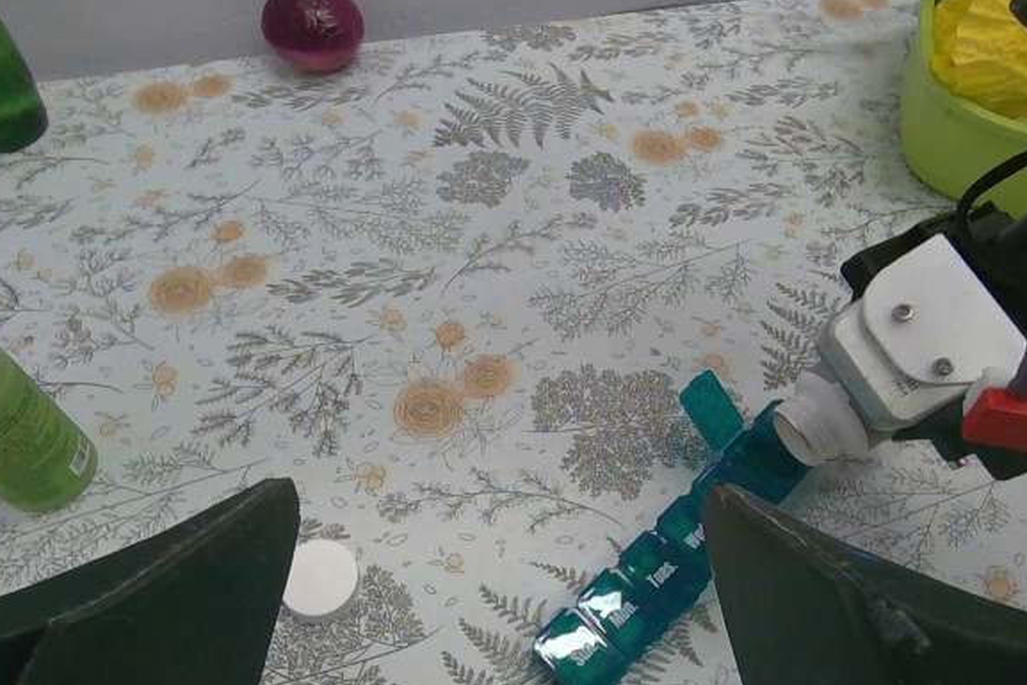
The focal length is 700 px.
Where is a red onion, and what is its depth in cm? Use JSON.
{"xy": [310, 22], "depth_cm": 52.5}
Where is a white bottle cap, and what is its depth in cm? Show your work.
Position in the image: (321, 588)
Edge pixels: (313, 621), (334, 542)
Size in the image = sqrt((334 - 313)^2 + (621 - 542)^2) = 82 px
Actual size ≈ 4.0 cm
Distance = focal length * actual size / size in the image = 700 * 4.0 / 82 = 34.1 cm
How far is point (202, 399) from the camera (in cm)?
40.1
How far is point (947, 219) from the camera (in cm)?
30.2
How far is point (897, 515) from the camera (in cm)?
38.4
